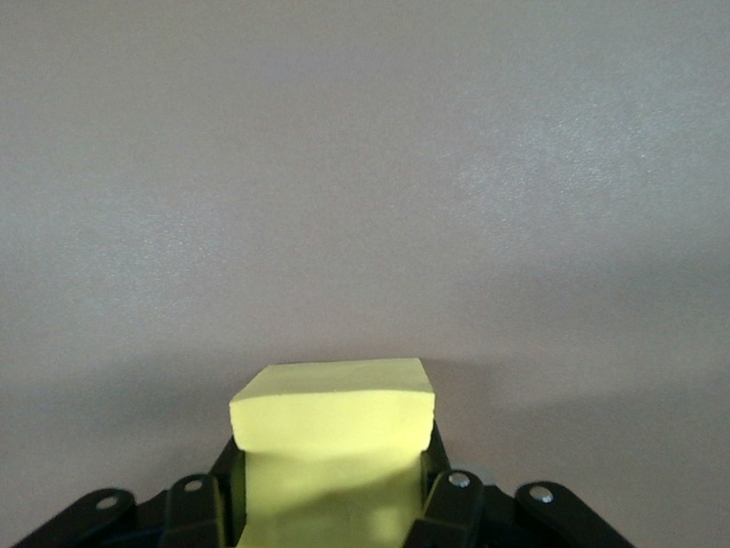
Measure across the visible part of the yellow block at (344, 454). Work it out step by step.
True size ≈ 5.2 cm
Edge pixels: (247, 458), (420, 452)
Size in pixels = √((420 - 247)² + (458 - 452)²) = 173 px
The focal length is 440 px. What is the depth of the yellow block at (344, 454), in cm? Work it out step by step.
Depth = focal length × true size / size in pixels = 440 × 5.2 / 173 = 13.2 cm
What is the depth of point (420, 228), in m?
0.187
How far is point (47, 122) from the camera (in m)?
0.195
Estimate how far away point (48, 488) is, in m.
0.199
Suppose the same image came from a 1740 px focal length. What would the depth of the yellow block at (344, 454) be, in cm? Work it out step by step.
Depth = focal length × true size / size in pixels = 1740 × 5.2 / 173 = 52.3 cm
